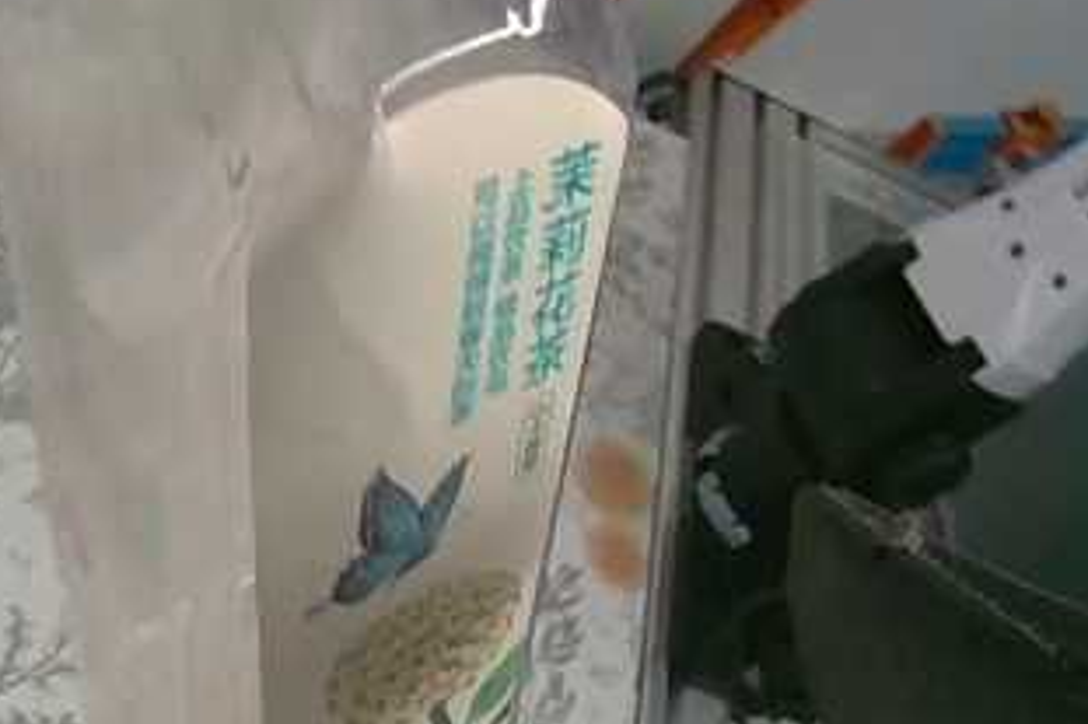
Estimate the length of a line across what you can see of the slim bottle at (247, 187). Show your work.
Physical size ≈ 6.7 cm
Opposite edges: (7, 222), (624, 134)
Apparent size = sqrt((624 - 7)^2 + (222 - 134)^2) = 623 px
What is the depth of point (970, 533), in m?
0.668
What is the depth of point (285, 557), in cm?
15.1
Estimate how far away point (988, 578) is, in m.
0.111
